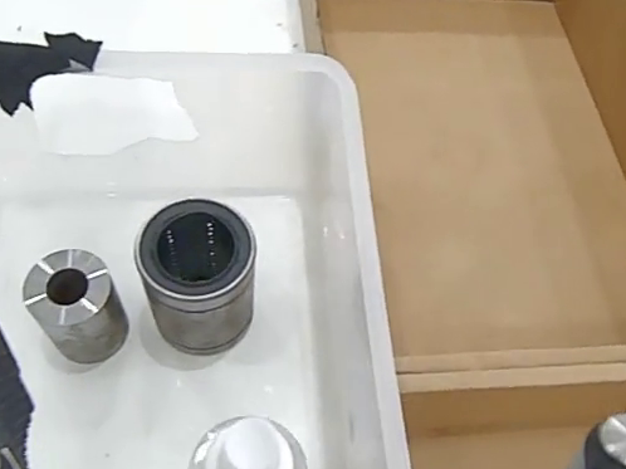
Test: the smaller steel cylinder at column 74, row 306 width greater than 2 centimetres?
Yes.
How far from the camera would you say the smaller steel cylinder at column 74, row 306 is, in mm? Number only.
264
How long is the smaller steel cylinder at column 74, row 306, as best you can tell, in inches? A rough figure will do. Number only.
2
